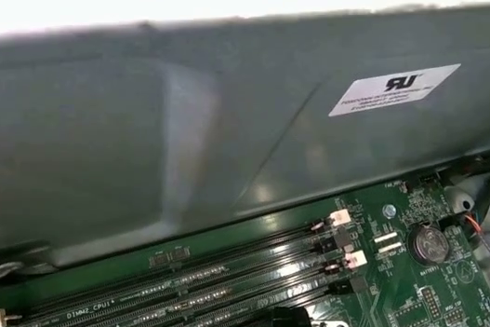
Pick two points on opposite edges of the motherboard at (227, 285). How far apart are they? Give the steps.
Physical size ≈ 23.6 cm
Endpoints: (1, 287), (485, 283)
Size in the image = √((485 - 1)² + (287 - 283)²) = 484 px
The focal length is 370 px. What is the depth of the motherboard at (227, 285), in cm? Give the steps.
Depth = focal length · physical size / size in the image = 370 · 23.6 / 484 = 18.0 cm
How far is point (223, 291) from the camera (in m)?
0.164
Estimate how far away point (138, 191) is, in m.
0.102
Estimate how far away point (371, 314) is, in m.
0.181
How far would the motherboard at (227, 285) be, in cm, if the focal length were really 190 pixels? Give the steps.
Depth = focal length · physical size / size in the image = 190 · 23.6 / 484 = 9.3 cm
